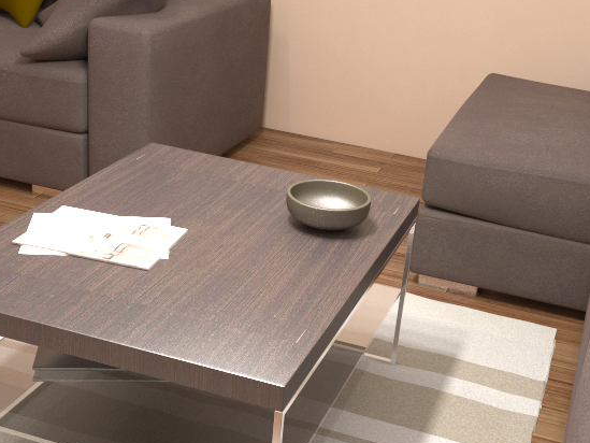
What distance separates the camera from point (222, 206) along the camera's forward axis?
2540mm

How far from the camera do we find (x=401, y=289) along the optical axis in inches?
111

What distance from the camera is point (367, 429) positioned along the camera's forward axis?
2.60 meters

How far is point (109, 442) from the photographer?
204 centimetres

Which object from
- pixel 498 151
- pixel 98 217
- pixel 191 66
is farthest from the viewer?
pixel 191 66

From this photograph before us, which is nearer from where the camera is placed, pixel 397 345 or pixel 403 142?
pixel 397 345

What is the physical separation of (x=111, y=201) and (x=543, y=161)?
58.3 inches

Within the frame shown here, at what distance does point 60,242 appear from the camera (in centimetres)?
224

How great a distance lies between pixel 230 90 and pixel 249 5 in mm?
396

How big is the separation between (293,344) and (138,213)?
73 centimetres

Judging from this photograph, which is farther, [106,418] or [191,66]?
[191,66]

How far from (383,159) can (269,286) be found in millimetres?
2732

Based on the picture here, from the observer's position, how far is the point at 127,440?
6.73 feet

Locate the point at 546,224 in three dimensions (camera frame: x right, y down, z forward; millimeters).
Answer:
(858, 9, 3207)

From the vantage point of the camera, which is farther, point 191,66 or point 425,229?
point 191,66

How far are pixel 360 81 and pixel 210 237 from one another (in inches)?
104

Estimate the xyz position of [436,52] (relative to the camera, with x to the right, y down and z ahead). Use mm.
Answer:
(692, -824, 4639)

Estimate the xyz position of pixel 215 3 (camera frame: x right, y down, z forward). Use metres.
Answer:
(-0.33, -0.92, 4.11)

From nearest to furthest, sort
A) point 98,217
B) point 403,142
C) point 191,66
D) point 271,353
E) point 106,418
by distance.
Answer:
point 271,353, point 106,418, point 98,217, point 191,66, point 403,142

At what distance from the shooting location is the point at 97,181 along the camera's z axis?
263 cm

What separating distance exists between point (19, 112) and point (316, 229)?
71.9 inches

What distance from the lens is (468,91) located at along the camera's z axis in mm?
4651

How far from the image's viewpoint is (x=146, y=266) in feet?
7.09
